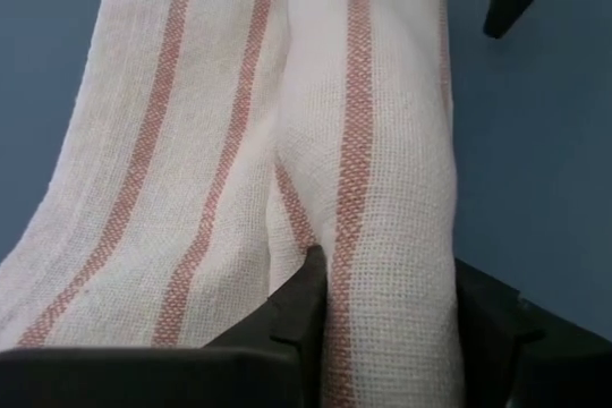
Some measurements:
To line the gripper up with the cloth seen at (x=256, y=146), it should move 1.7 inches left and 1.2 inches up.
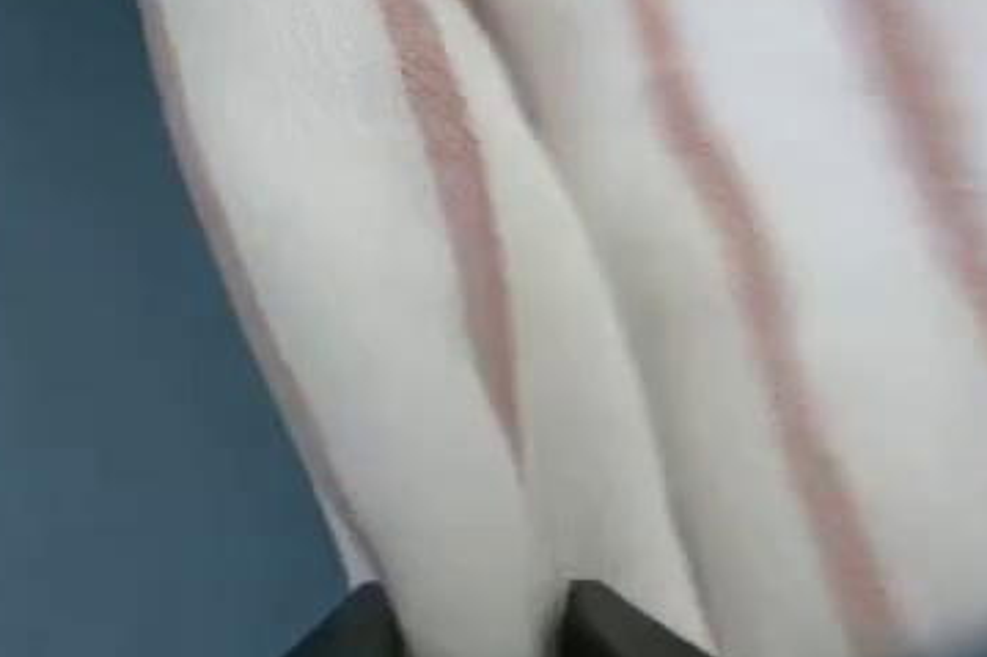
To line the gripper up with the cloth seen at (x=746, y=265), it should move 1.7 inches right and 1.4 inches up.
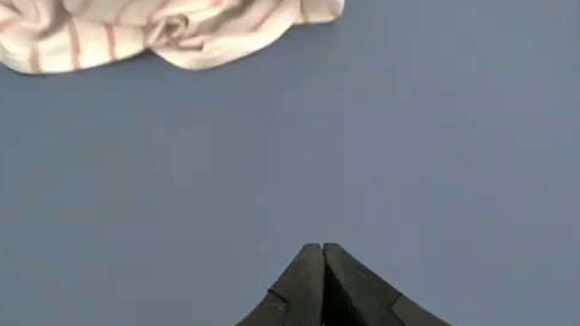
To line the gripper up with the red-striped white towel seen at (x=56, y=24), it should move 8.6 inches left and 3.0 inches up.
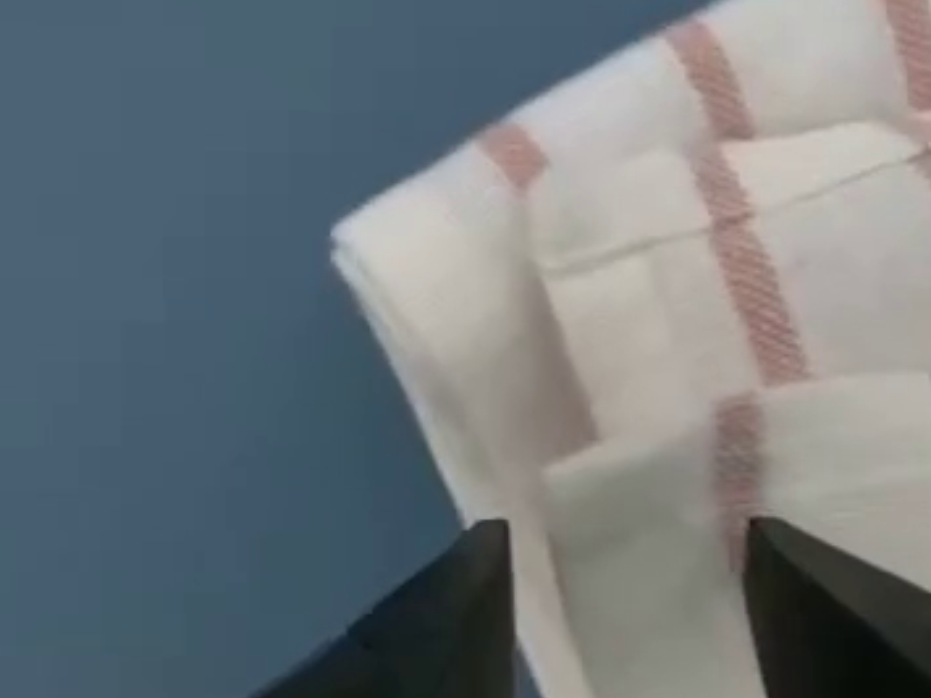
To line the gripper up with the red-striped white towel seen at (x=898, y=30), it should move 1.6 inches right and 2.6 inches up.
